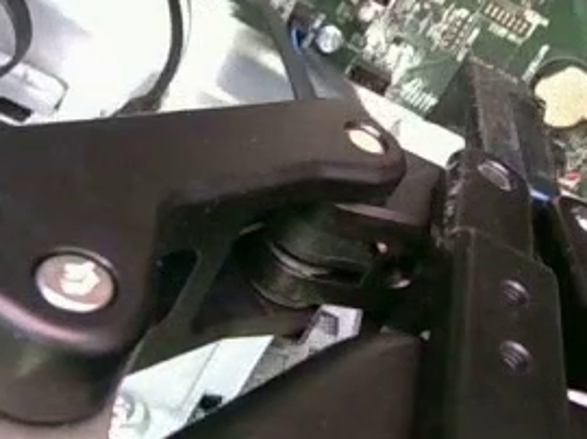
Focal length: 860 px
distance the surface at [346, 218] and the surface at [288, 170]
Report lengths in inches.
0.5in
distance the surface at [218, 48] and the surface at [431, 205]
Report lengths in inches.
7.1in
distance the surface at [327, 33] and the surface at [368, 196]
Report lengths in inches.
6.4in
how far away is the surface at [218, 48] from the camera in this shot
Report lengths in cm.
28.5cm
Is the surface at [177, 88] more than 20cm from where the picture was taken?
Yes
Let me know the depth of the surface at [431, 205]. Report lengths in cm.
11.8cm
